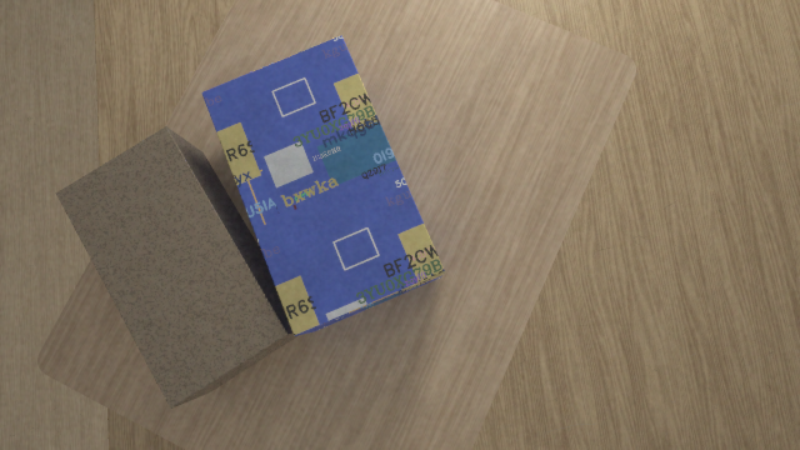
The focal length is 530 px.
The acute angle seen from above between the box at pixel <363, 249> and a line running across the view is 67°.
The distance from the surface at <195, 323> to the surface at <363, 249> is 15.1cm.
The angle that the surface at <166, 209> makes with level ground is 0°.
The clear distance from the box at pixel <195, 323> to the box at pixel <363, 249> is 0.6cm.
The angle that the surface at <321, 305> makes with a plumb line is 90°.
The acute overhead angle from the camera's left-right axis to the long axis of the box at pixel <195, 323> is 58°.
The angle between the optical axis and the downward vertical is 9°.
